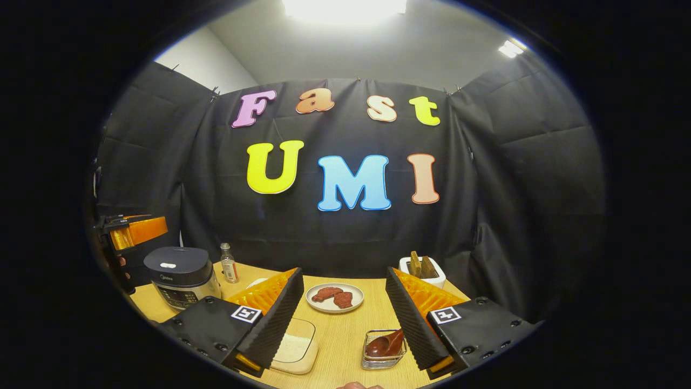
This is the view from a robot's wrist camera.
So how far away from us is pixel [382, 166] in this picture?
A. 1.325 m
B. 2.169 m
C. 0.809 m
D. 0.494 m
C.
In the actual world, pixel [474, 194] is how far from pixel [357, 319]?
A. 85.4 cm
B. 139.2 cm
A.
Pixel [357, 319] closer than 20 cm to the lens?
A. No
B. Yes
A.
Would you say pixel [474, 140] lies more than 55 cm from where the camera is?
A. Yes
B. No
A.
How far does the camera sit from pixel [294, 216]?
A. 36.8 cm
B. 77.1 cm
B.
